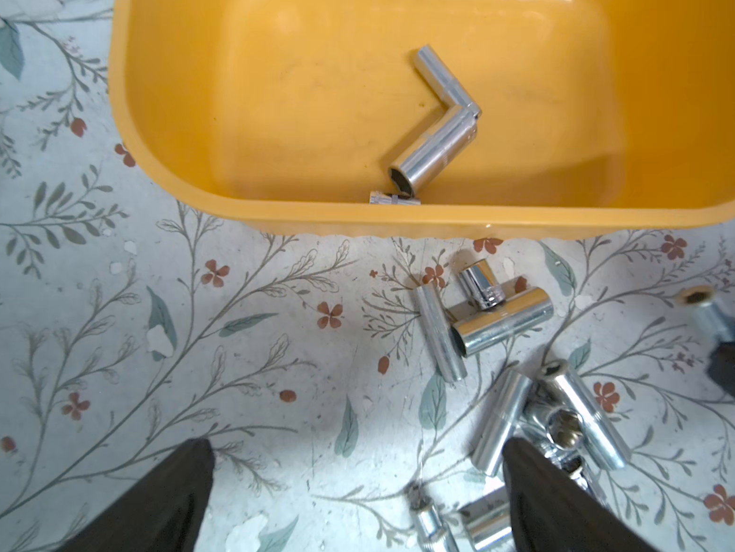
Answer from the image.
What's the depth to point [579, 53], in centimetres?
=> Approx. 18.1 centimetres.
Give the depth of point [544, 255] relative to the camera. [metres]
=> Approx. 0.170 metres.
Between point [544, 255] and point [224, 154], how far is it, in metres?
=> Approx. 0.180 metres.
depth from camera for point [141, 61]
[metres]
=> Approx. 0.118 metres.
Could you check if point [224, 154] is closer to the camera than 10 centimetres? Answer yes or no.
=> No.
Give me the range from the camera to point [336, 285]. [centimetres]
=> Approx. 16.4 centimetres.
